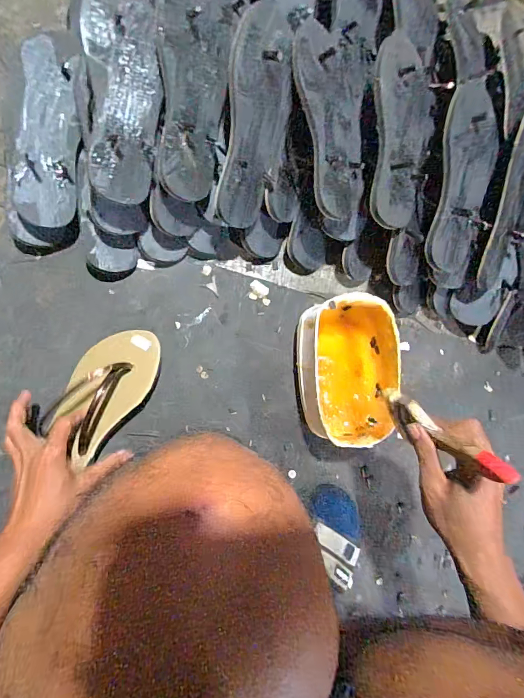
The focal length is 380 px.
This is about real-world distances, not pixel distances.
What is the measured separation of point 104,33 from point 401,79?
1.153ft

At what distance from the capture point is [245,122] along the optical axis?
0.457 metres

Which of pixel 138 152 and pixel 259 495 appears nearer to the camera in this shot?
pixel 259 495

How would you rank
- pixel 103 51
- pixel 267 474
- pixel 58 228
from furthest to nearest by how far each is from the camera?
1. pixel 58 228
2. pixel 103 51
3. pixel 267 474

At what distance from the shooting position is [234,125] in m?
0.455

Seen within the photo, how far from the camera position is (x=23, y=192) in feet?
1.542

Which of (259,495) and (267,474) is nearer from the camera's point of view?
(259,495)

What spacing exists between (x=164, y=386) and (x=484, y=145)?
1.801ft

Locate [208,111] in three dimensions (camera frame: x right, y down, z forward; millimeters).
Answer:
(-65, -289, 459)

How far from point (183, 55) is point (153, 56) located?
0.037 metres

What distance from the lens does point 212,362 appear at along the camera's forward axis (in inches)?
22.28

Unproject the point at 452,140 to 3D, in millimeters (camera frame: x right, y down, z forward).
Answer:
(246, -269, 489)

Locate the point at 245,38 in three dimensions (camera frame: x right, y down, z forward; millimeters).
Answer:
(-19, -347, 423)

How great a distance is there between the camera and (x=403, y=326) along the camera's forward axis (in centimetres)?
62.0

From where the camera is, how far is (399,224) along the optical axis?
1.690ft

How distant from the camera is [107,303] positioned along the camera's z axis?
54.2cm

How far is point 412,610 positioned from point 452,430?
1.119ft

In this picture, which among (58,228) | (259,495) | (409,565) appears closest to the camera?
(259,495)

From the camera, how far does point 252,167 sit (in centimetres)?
48.7

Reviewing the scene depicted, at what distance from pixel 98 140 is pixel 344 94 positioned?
31.5 centimetres

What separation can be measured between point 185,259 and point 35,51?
11.61 inches

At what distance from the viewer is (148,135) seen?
44.6 centimetres

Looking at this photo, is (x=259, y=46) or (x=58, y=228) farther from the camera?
(x=58, y=228)
